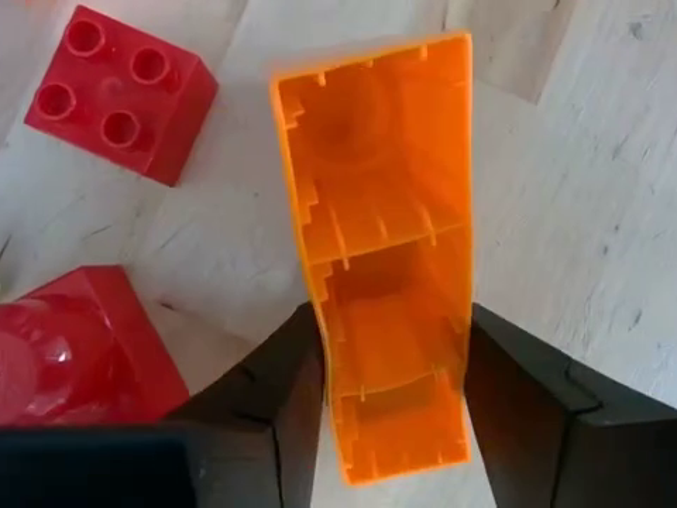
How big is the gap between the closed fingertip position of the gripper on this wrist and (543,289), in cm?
4.8

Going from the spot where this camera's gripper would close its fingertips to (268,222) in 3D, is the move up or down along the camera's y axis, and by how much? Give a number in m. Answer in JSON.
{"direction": "up", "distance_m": 0.027}

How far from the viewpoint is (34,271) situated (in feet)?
0.41

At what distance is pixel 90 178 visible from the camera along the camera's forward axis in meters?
0.13

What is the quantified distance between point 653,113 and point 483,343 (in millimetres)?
96

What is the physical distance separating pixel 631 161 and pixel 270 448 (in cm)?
12.7

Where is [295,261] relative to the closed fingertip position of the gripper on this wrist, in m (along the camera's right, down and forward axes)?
(-0.026, -0.016, 0.018)

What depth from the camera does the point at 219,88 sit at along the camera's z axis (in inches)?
5.03

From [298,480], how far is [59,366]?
2.16 inches

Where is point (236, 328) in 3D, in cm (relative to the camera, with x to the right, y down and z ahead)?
(-2.8, 2.0, 12.7)

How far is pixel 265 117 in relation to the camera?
0.13 meters

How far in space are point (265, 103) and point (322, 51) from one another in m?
0.02

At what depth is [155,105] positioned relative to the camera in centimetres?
11.0

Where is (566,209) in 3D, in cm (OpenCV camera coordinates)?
(6.5, -1.3, 12.8)

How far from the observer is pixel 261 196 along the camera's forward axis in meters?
0.13

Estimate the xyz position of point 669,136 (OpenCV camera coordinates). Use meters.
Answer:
(0.096, -0.034, 0.128)

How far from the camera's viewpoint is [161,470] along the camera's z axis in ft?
0.11

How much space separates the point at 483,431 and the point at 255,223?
77 millimetres

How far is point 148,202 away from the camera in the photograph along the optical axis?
0.13 metres

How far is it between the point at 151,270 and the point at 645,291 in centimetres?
13.9

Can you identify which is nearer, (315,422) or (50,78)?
(315,422)

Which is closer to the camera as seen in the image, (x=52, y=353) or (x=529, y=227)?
(x=52, y=353)

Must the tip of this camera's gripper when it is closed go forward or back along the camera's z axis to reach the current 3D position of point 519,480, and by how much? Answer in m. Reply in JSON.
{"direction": "back", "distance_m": 0.035}

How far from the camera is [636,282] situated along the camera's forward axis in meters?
0.13

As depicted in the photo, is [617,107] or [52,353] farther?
[617,107]
